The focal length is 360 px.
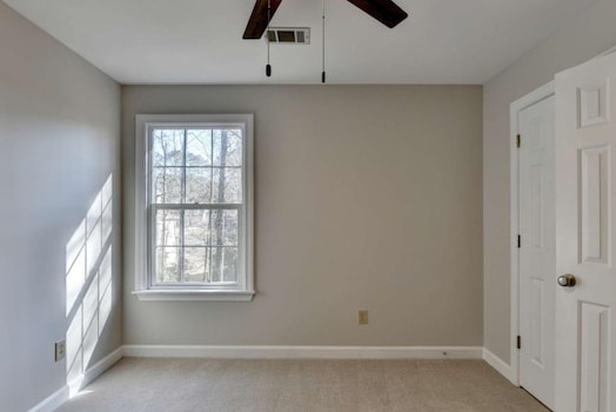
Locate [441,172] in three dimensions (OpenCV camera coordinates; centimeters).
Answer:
(121, -30, 334)

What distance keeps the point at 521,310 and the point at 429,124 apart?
1712 millimetres

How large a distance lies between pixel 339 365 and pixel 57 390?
6.89 feet

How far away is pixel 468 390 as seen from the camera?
2698mm

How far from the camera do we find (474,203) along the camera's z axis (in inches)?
131

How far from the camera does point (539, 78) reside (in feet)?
8.40

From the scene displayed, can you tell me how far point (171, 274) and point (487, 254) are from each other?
287 centimetres

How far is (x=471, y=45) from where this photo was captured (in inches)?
102

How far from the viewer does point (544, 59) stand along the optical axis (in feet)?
8.21

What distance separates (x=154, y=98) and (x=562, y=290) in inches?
136

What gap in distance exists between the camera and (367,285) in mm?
3313

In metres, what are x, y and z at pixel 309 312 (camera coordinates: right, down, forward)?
(0.01, 0.97, 3.30)

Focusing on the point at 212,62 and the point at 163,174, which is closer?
the point at 212,62

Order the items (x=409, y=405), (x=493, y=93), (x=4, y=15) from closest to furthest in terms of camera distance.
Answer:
1. (x=4, y=15)
2. (x=409, y=405)
3. (x=493, y=93)

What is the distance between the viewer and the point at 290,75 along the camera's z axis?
311 centimetres

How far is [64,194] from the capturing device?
251 cm

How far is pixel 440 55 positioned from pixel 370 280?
1923 millimetres

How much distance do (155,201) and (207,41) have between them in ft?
5.11

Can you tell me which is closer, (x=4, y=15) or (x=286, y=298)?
(x=4, y=15)

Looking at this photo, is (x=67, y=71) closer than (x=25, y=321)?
No

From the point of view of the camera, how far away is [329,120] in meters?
3.35

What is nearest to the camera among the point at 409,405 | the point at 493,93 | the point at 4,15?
the point at 4,15

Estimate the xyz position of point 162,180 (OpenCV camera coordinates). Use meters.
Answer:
(-1.35, -0.23, 3.37)
